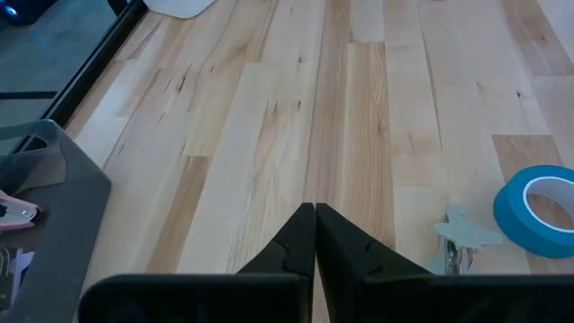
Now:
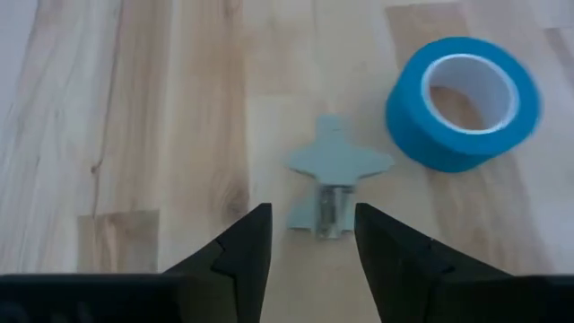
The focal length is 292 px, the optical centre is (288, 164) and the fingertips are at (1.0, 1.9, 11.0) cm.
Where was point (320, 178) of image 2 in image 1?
[457, 242]
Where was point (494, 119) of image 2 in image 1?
out of view
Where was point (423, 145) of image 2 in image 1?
[523, 234]
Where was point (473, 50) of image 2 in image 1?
[563, 175]
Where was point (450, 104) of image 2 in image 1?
[545, 208]
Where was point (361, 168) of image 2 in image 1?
[482, 240]
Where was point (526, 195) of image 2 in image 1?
out of view
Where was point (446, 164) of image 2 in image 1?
[541, 249]
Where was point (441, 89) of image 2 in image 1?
[538, 197]
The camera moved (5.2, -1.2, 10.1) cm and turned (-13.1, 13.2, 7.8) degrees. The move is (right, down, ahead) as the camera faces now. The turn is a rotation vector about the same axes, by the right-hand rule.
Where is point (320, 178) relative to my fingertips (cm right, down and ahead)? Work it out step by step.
Match in image 1: (457, 242)
Lens distortion: small
With the camera's turn undone = (457, 242) rotated by (13.1, -13.2, -7.8) degrees = (377, 153)
Disparity in x = 377 - 320 = 57 px
Pixels from centre = 377 - 288 = 89 px
Depth = (focal length * move right - pixels from centre * move ahead) / disparity = (292 * 5.2 - 89 * 10.1) / 57 = (1518.4 - 898.9) / 57 = 619.5 / 57 = 10.9 cm
Right of the camera = (x - centre x) * depth / focal length = (320 - 288) * 10.9 / 292 = 1.2 cm
Down from the camera = (y - centre y) * depth / focal length = (178 - 164) * 10.9 / 292 = 0.5 cm
From the fingertips = (right, down, depth) - fingertips = (1.2, 0.5, 10.9) - (1.0, 1.9, 11.0) = (0.2, -1.4, -0.1) cm
Between the fingers? maybe
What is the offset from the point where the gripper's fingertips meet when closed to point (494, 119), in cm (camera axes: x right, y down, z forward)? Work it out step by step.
Match in image 1: out of view, so can't triangulate
Depth ~ 13.9 cm
Right of the camera = (x - centre x) * depth / focal length = (494 - 288) * 13.9 / 292 = 9.8 cm
Down from the camera = (y - centre y) * depth / focal length = (119 - 164) * 13.9 / 292 = -2.1 cm
From the fingertips = (right, down, depth) - fingertips = (9.8, -2.1, 13.9) - (1.0, 1.9, 11.0) = (8.8, -4.0, 2.9) cm
Between the fingers? no
